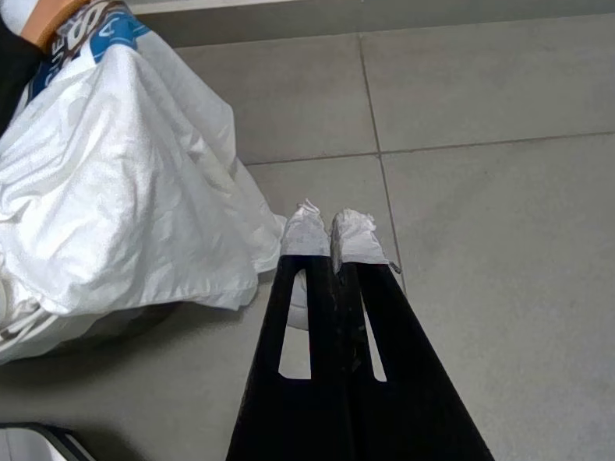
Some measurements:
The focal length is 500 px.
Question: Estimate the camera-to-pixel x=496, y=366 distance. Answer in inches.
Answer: approx. 26.9 inches

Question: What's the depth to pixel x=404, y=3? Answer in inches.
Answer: approx. 33.0 inches

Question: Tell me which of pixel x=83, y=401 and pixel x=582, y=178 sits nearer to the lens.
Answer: pixel x=83, y=401

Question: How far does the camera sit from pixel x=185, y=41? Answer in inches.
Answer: approx. 33.8 inches

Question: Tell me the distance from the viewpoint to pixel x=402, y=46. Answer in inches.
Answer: approx. 34.3 inches

